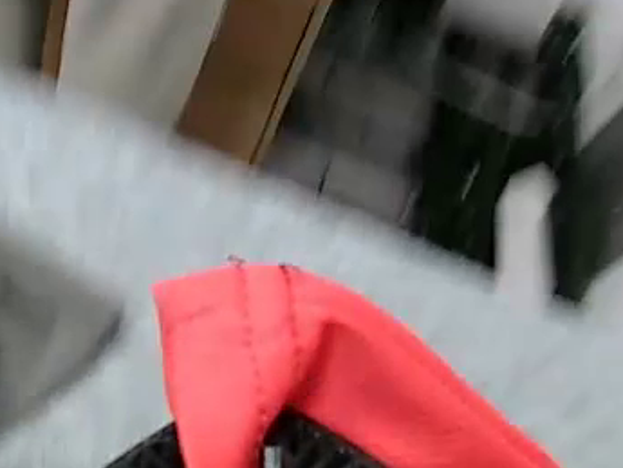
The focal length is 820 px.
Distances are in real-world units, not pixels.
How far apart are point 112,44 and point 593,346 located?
1.575ft

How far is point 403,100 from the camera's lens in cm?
138.6

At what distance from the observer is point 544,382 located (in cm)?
48.7

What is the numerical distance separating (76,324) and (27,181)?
0.343ft

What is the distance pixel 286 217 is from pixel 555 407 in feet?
0.64

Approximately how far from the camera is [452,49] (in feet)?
4.79

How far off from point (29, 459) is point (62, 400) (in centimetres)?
3.4

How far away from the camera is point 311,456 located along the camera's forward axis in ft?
0.36

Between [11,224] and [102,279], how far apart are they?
0.197 feet

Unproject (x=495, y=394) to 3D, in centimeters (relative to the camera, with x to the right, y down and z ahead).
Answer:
(10.6, 9.3, 47.3)

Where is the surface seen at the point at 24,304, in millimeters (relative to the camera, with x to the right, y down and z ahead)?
(-149, 37, 423)

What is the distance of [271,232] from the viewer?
504 millimetres

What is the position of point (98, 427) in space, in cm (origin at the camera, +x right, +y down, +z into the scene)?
(-10.5, 9.5, 39.6)

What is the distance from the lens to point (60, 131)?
510 millimetres

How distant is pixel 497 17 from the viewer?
1.41 meters

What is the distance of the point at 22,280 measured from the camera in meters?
0.43

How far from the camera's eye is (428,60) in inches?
57.29
